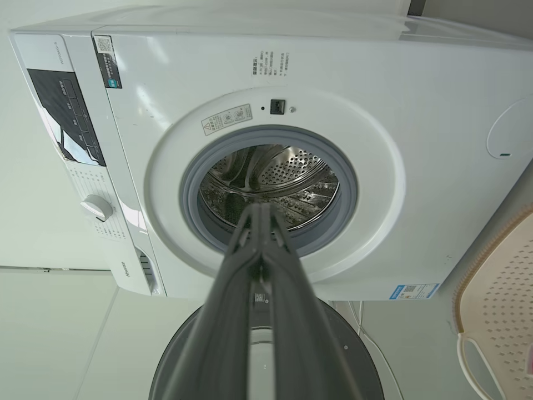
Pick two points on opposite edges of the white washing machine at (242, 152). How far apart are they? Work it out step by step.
Actual span ≈ 82.6 cm
Edges: (58, 149), (532, 157)
Span in pixels = √((532 − 58)² + (157 − 149)²) = 474 px
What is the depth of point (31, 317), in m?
1.233
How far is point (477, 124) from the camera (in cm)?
42.3
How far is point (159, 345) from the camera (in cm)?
114.9
